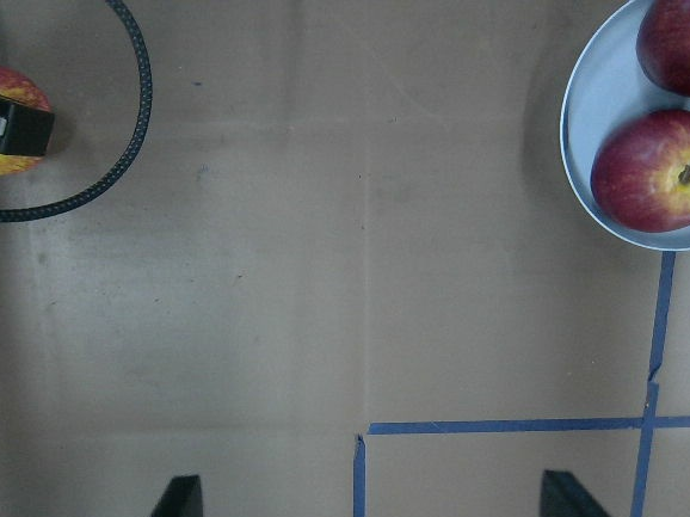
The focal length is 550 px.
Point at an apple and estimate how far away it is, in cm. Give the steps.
Pixel: (650, 166)
Endpoints: (648, 114), (648, 231)
Apparent size = 231 - 114 = 117 px
Real size ≈ 7.5 cm
Depth = focal length × real size / apparent size = 550 × 7.5 / 117 = 35.3 cm
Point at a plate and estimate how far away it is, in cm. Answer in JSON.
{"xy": [609, 90], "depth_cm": 38.8}
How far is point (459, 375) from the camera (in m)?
0.44
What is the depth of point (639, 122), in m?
0.36
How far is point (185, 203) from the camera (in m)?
0.41
